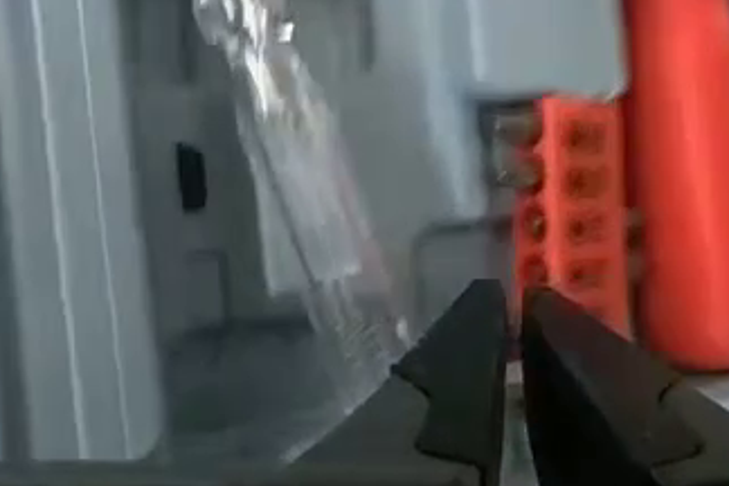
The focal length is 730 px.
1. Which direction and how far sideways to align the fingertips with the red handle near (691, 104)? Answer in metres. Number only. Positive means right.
0.032
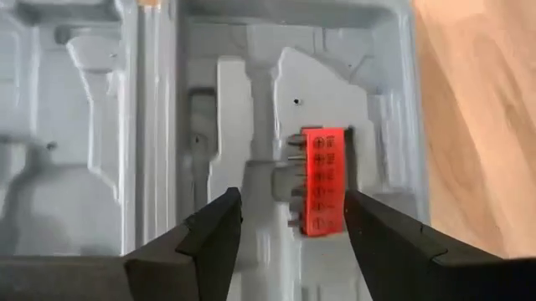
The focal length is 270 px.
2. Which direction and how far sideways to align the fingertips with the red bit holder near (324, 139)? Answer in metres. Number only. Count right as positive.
0.015
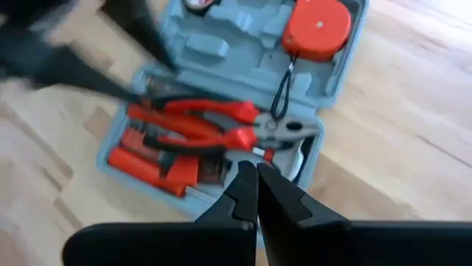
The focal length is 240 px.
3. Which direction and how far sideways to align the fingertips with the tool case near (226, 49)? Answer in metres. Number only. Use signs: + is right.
-0.021
